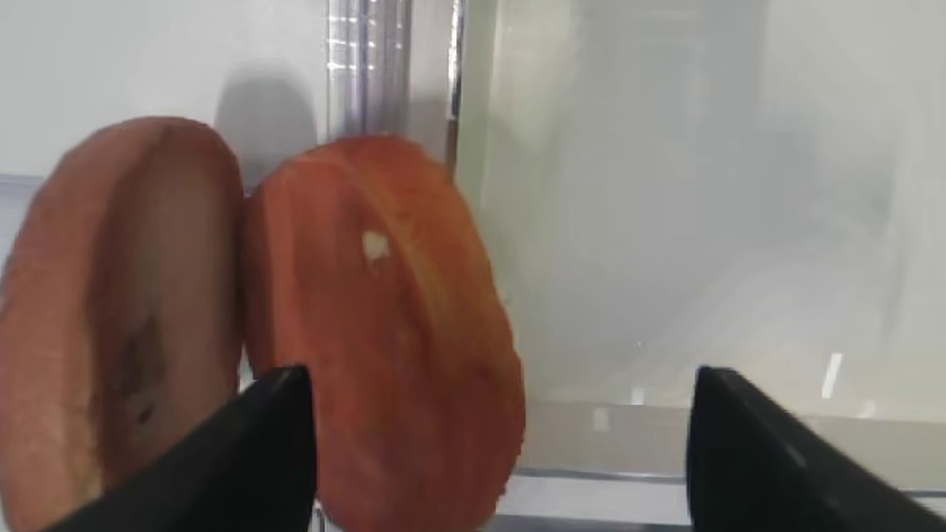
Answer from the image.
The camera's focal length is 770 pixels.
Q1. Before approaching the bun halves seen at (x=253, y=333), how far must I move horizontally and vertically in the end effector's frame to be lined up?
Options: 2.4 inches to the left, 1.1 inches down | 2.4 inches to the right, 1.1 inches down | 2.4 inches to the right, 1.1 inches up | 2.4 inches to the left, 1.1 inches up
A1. 2.4 inches to the left, 1.1 inches down

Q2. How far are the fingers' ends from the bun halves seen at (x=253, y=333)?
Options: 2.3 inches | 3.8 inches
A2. 3.8 inches

